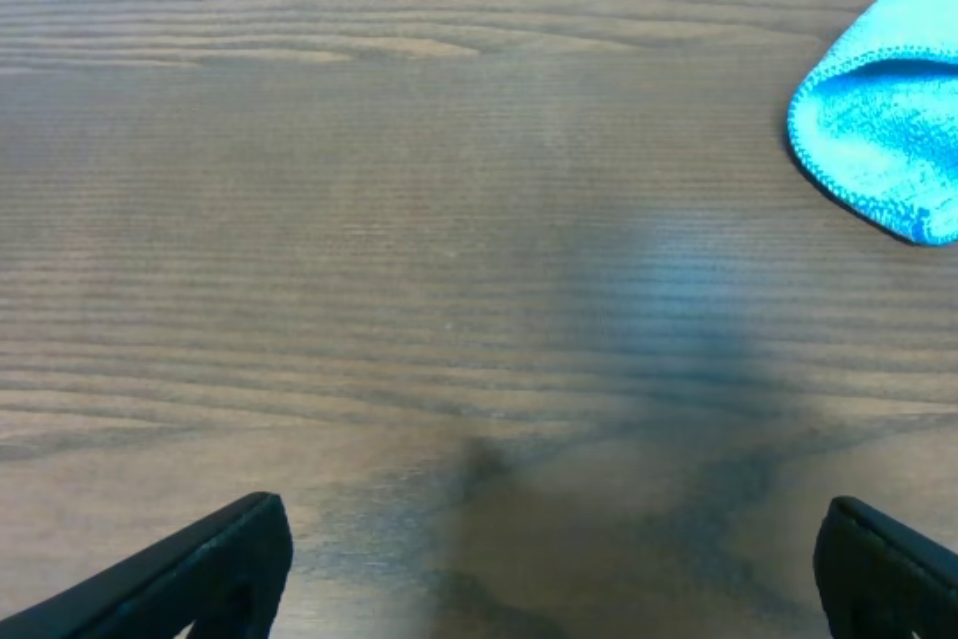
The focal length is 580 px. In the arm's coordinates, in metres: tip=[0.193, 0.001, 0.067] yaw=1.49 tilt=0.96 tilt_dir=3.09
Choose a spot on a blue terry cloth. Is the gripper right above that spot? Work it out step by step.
Blue terry cloth: at (951, 112)
Going straight down, the gripper lands at: (553, 572)
Gap right in the picture ≈ 0.145 m
Gap up in the picture ≈ 0.151 m
Picture right, in the arm's axes = (cos(yaw), sin(yaw)) = (cos(1.49), sin(1.49)) = (0.081, 0.997)
Picture up, in the arm's axes = (-sin(yaw), cos(yaw)) = (-0.997, 0.081)
Move = gap right * picture right + gap up * picture up = 0.145 * (0.081, 0.997) + 0.151 * (-0.997, 0.081) = (-0.139, 0.157) m
New position = tip + move = (0.193, 0.001) + (-0.139, 0.157) = (0.054, 0.158) m
Length of the move = sqrt((-0.139)^2 + 0.157^2) = 0.210 m
Lined up (within 0.02 m)? 0.210 >= 0.02, so no
